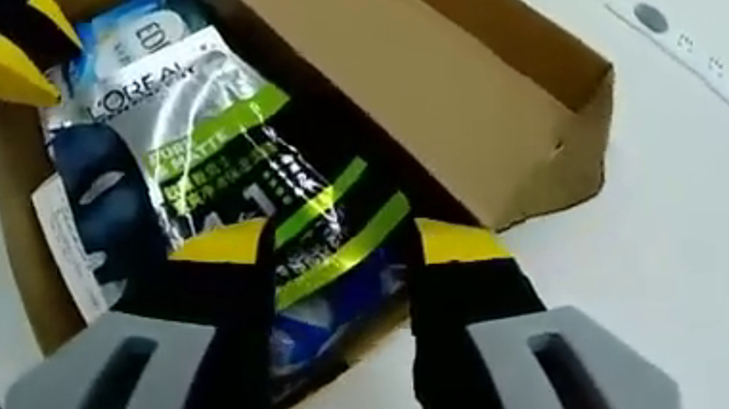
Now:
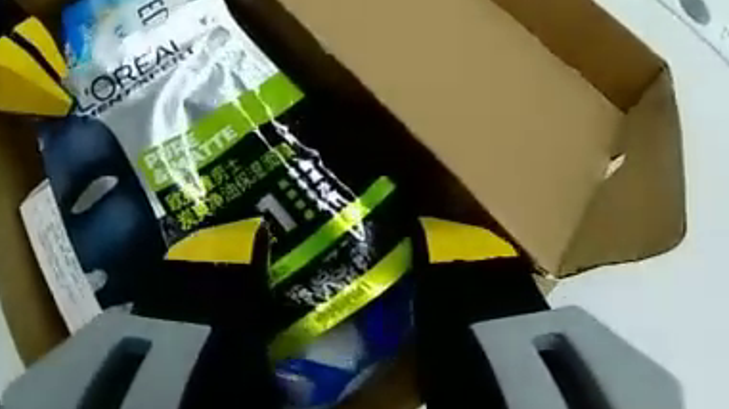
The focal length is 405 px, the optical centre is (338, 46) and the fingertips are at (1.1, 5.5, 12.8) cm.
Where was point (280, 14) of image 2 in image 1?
[266, 32]
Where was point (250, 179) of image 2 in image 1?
[238, 172]
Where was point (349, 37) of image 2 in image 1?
[328, 53]
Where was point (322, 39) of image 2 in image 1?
[300, 50]
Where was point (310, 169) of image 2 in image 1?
[291, 162]
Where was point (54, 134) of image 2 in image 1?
[66, 137]
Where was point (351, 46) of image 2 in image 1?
[330, 61]
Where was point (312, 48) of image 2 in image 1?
[296, 62]
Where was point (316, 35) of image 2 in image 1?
[296, 47]
